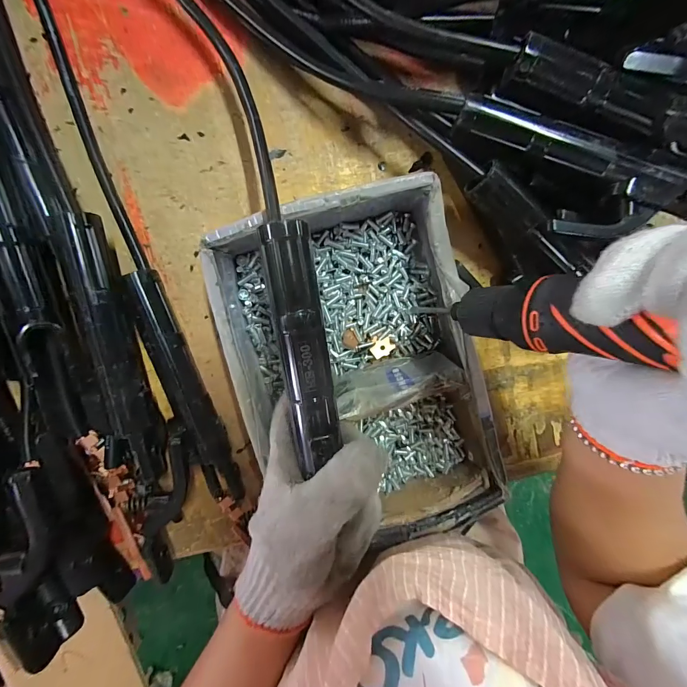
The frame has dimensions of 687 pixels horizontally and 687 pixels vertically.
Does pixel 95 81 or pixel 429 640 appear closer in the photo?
pixel 429 640

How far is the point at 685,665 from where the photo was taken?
0.177 metres

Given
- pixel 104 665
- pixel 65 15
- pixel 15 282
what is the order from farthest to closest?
pixel 104 665 → pixel 65 15 → pixel 15 282

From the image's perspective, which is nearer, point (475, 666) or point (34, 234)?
point (475, 666)

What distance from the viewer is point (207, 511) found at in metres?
0.298

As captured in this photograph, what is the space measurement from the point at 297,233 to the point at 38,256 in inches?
7.30

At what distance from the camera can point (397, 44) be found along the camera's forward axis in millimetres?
257

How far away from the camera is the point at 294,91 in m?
0.269

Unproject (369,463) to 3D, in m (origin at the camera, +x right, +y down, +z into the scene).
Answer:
(0.014, 0.066, 0.184)

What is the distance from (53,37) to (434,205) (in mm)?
298

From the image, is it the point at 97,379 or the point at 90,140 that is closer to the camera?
the point at 97,379

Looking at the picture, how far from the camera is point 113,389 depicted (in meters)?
0.231

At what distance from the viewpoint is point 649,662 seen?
0.193 m

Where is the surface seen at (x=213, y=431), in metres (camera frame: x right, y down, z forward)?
(-0.103, 0.070, 0.266)

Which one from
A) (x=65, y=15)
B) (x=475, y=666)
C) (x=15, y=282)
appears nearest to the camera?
(x=475, y=666)

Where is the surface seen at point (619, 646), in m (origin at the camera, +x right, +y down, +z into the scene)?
(0.177, 0.195, 0.216)

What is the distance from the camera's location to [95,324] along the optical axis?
22.4cm

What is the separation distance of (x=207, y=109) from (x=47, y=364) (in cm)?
22.3

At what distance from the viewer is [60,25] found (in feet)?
0.804

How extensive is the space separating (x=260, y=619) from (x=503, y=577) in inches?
5.74

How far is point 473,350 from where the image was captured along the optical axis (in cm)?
24.9

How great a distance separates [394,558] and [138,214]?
1.006 feet

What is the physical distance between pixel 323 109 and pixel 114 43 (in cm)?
16.0
